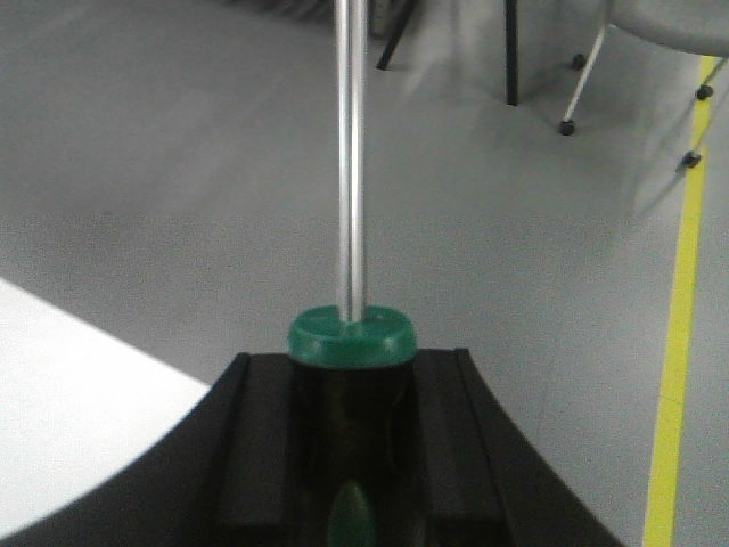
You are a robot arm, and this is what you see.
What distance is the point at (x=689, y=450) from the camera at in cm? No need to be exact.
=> 130
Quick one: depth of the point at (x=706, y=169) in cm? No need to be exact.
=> 197
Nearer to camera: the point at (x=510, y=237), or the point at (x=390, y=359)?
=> point at (x=390, y=359)
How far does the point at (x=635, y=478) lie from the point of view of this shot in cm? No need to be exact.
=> 125
